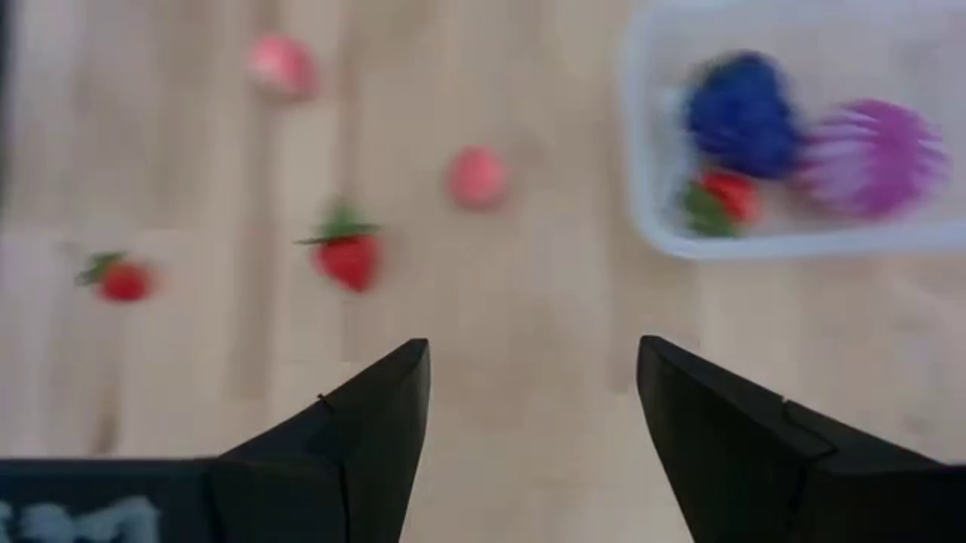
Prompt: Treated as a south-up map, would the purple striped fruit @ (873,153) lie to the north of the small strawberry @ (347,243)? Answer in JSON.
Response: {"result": "no"}

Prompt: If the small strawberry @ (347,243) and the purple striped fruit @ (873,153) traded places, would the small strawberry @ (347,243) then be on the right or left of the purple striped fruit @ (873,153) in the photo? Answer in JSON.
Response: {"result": "right"}

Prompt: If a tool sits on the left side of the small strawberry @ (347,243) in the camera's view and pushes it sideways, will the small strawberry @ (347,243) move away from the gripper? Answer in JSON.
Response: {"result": "no"}

